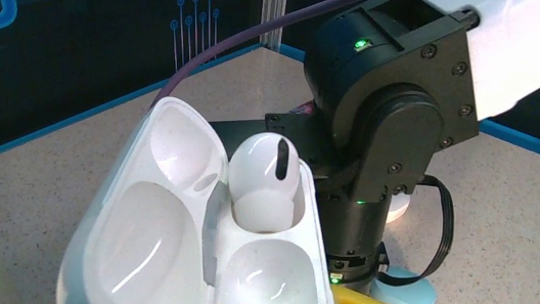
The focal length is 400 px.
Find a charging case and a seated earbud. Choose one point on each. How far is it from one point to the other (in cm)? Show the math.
Charging case: pixel (166, 285), depth ≈ 6.1 cm
Seated earbud: pixel (263, 167), depth ≈ 8.2 cm
Gap across the image ≈ 2.3 cm
Depth gap = 8.2 − 6.1 = 2.1 cm
Straight-line distance = √(gap across the image² + depth gap²) = √(2.3² + 2.1²) = 3.1 cm
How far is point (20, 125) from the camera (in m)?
0.57
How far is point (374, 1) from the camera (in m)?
0.20
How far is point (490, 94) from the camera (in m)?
0.18
